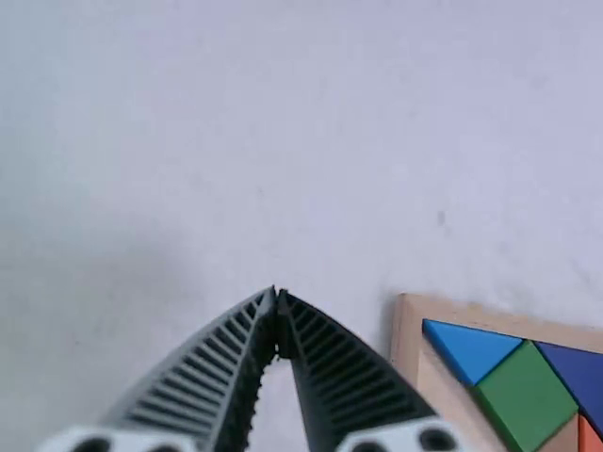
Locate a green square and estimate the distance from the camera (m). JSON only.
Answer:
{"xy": [523, 396], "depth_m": 0.181}

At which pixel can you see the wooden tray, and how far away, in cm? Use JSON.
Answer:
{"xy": [407, 330], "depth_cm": 18.3}

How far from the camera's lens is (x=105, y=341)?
17.0 cm

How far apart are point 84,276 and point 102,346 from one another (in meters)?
0.03

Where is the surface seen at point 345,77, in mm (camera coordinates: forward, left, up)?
(225, -23, 79)

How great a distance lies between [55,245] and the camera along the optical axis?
0.582 ft

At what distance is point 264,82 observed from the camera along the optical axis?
216mm

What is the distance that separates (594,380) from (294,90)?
0.642 feet

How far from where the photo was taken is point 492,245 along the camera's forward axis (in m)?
0.21

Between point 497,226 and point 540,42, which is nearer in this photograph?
point 497,226

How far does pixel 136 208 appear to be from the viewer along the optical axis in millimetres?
187

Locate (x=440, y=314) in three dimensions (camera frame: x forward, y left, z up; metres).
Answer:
(0.187, -0.061, -0.038)

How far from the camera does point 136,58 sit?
0.21 metres

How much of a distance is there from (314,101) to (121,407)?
173mm

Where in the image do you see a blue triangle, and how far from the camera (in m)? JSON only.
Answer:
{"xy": [466, 347], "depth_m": 0.183}

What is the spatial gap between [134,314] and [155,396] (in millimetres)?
98

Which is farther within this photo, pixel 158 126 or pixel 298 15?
pixel 298 15

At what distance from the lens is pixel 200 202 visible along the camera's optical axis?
193 mm

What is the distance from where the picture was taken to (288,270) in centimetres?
19.0

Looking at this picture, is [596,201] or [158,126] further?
[596,201]
